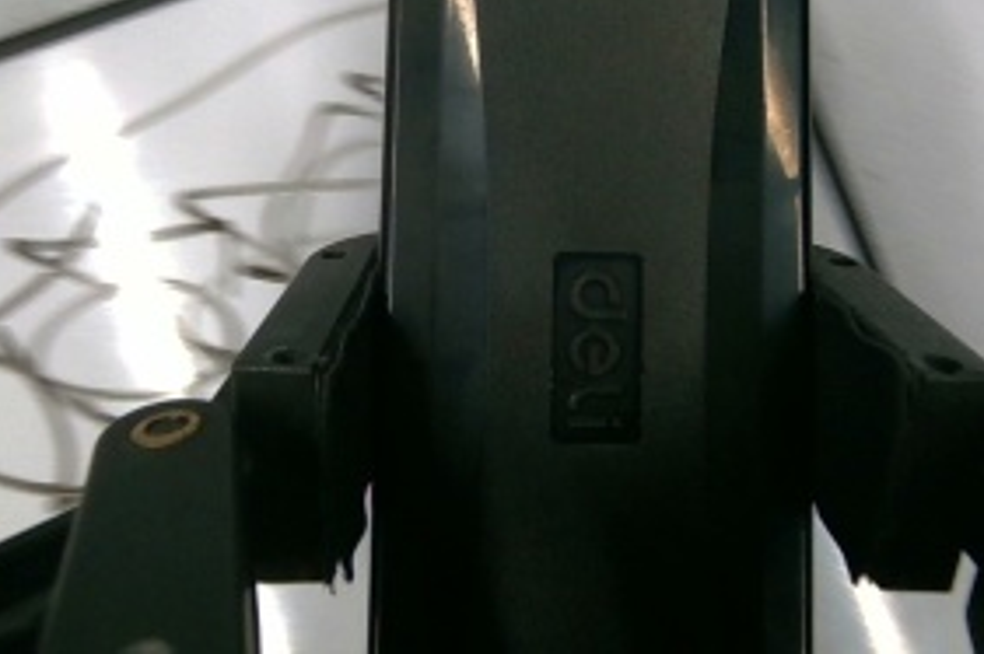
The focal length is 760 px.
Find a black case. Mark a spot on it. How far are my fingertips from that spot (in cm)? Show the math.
Where the fingertips would meet: pixel (559, 278), depth ≈ 11.2 cm
Black case: pixel (590, 501), depth ≈ 7.6 cm
Ahead = object depth − fingertip depth = 7.6 − 11.2 = -3.6 cm
Right of the fingertips ≈ 0.0 cm
Down from the fingertips ≈ 2.0 cm
Total distance = √(ahead² + right² + down²) = √((-3.6)² + 0.0² + 2.0²) = 4.1 cm
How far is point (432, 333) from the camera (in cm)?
7.7
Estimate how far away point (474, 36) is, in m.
0.078
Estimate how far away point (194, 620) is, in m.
0.043
